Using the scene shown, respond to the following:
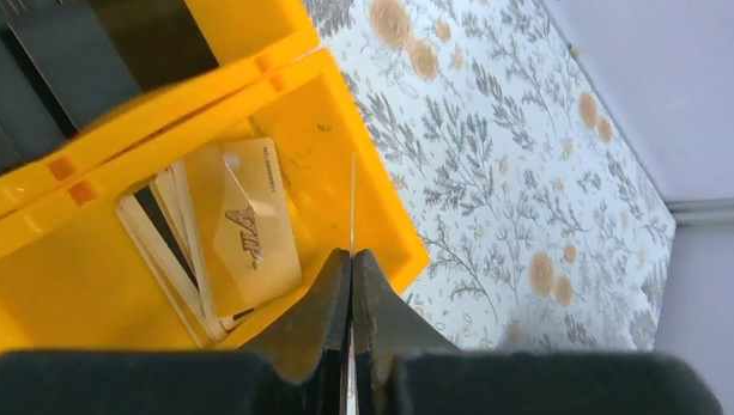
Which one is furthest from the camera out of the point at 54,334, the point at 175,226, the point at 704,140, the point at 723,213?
the point at 723,213

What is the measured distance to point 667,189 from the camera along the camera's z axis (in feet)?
2.261

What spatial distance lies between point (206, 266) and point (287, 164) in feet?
0.231

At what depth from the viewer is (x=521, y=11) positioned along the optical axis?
0.491m

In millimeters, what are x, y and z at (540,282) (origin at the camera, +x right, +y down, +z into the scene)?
(156, 68, 472)

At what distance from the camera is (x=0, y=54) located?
0.205 metres

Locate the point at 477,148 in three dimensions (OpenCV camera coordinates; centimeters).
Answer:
(9.0, -4.8, 42.9)

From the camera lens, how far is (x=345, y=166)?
25.7cm

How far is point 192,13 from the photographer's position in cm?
26.0

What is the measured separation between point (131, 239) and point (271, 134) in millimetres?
89

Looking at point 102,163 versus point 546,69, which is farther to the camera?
point 546,69

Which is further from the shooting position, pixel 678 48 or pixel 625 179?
pixel 625 179

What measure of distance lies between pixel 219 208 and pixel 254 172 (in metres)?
0.027

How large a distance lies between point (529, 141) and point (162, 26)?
0.342 meters

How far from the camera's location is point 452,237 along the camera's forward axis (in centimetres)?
39.9

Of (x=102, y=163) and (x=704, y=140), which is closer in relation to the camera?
(x=102, y=163)

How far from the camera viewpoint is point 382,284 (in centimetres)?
11.2

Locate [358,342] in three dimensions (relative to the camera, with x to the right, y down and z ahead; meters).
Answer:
(-0.001, 0.022, 0.084)

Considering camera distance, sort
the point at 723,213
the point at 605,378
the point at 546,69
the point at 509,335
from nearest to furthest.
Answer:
the point at 605,378 → the point at 509,335 → the point at 546,69 → the point at 723,213

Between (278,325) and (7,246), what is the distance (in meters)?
0.119

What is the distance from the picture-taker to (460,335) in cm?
39.7

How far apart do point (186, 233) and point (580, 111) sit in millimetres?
447

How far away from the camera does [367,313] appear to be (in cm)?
9.4
